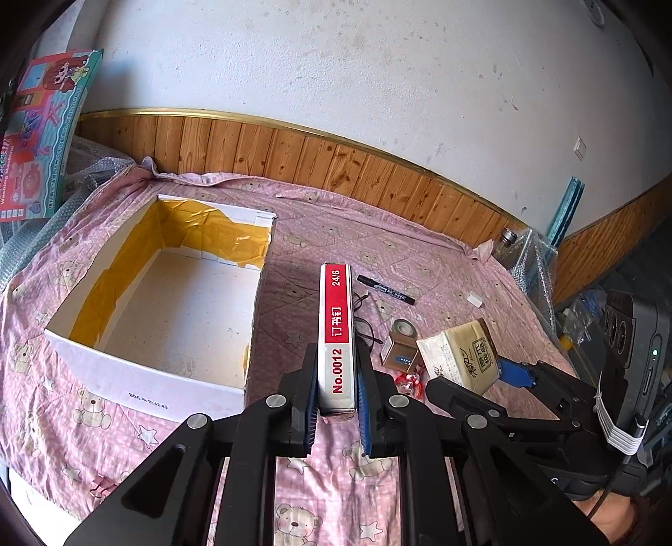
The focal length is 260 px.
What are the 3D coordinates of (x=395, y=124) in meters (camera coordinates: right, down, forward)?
(0.169, -0.455, 0.615)

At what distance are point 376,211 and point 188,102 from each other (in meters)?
0.66

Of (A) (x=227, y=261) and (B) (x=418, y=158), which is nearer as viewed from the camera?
(A) (x=227, y=261)

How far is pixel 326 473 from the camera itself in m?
0.24

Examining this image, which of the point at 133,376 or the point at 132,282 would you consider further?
the point at 132,282

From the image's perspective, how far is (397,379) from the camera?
37.2 centimetres

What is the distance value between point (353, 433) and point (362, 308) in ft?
0.78

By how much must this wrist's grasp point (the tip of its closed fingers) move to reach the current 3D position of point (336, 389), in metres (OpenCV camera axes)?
(0.000, 0.004, -0.039)

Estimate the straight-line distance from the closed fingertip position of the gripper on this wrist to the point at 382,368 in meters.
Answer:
0.27

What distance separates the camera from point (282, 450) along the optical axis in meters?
0.07

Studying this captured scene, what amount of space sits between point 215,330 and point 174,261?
17.6 cm

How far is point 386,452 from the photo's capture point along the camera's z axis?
0.218 feet

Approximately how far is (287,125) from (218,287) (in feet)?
1.56

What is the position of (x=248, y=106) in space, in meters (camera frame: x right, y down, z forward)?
(-0.232, -0.475, 0.539)

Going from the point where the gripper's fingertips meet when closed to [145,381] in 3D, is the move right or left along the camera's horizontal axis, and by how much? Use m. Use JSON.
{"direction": "left", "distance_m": 0.161}

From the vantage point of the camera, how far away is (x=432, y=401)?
0.14 metres

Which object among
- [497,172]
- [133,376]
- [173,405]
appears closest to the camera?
[133,376]

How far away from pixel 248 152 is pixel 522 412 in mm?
924

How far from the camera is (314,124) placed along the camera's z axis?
0.60 meters

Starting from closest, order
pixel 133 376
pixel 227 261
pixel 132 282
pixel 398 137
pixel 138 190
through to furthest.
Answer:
pixel 133 376 → pixel 132 282 → pixel 227 261 → pixel 138 190 → pixel 398 137

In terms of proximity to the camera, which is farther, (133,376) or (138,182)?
(138,182)

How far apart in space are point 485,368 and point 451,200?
77.2 centimetres

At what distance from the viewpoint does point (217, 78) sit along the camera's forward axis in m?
0.47

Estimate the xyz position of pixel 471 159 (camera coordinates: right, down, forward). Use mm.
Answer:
(443, -411, 690)

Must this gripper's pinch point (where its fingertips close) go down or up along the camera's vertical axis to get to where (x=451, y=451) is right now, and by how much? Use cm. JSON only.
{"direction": "down", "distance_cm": 1.8}

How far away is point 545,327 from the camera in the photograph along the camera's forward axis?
680 mm

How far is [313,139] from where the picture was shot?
0.62m
